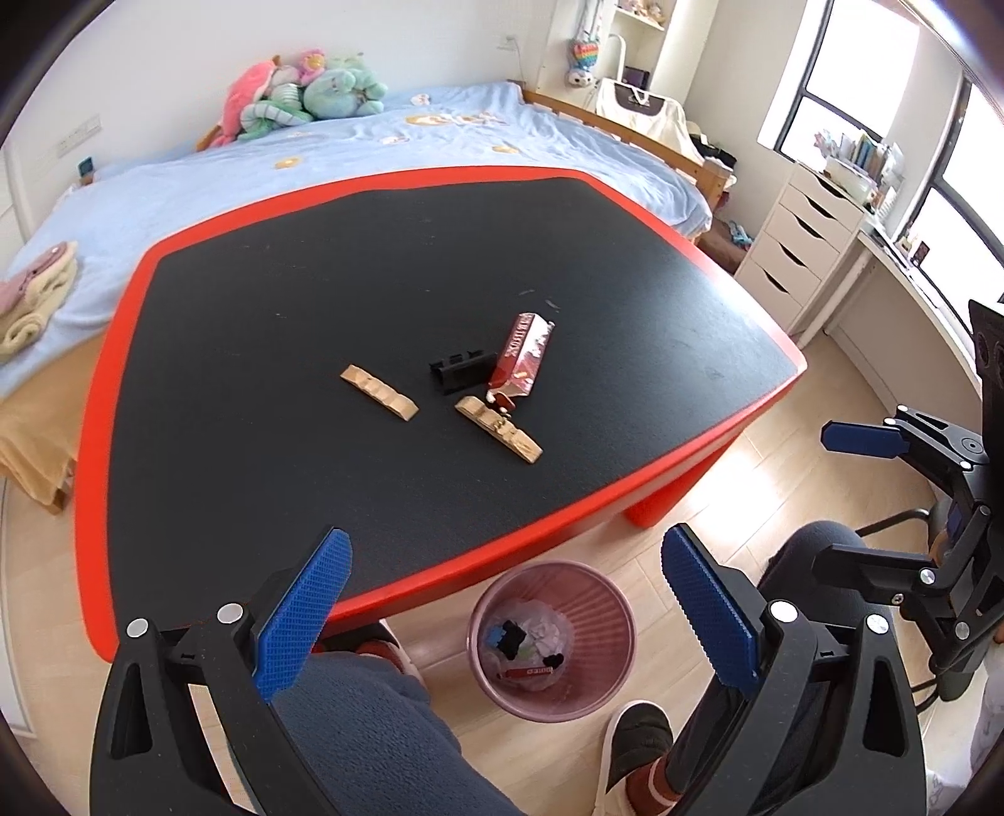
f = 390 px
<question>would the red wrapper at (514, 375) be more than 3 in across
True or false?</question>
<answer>false</answer>
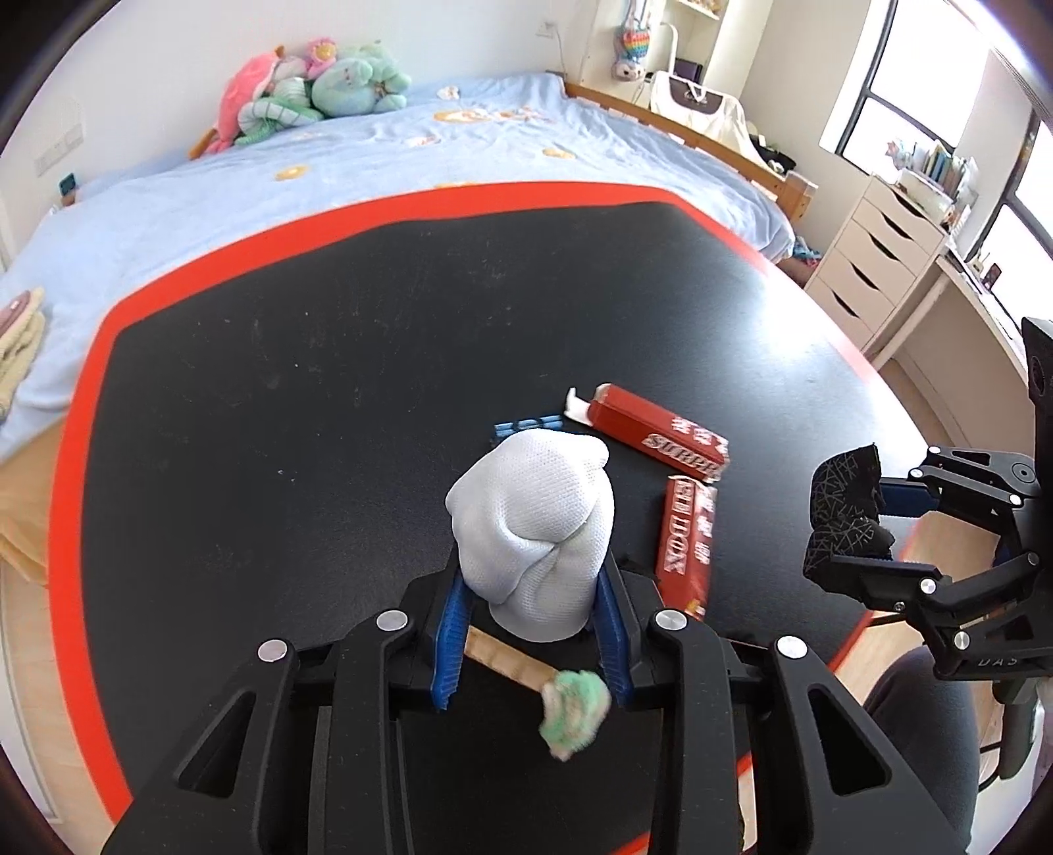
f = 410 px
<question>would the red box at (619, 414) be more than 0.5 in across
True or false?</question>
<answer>true</answer>
